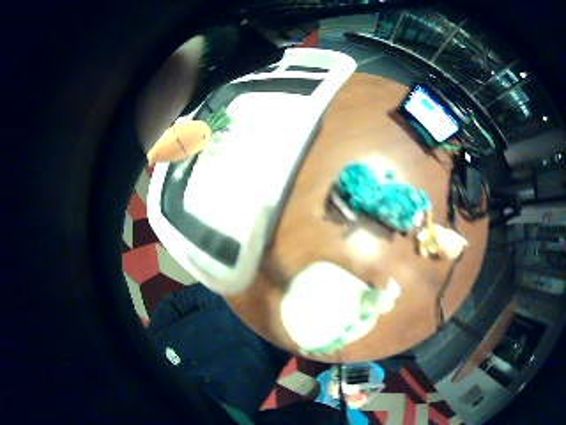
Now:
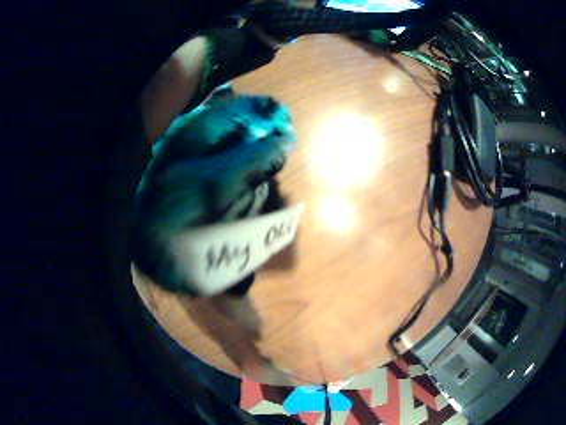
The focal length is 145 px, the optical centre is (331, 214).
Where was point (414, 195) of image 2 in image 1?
[442, 215]
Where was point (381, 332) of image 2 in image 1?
[431, 289]
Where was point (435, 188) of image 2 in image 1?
[450, 212]
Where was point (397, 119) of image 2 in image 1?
[436, 185]
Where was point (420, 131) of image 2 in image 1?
[444, 189]
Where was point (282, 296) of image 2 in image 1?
[397, 255]
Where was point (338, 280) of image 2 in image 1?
[418, 247]
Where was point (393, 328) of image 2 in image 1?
[437, 289]
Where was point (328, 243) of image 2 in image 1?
[415, 231]
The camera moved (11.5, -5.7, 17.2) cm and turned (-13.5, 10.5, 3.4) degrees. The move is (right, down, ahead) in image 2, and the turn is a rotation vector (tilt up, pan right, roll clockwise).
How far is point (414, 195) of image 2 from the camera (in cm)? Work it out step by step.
Match in image 1: (442, 215)
Lens distortion: too large to triangulate
Depth by eye ~ 10.7 cm
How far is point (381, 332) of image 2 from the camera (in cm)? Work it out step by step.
Match in image 1: (431, 289)
Lens distortion: too large to triangulate
Depth by eye ~ 13.4 cm
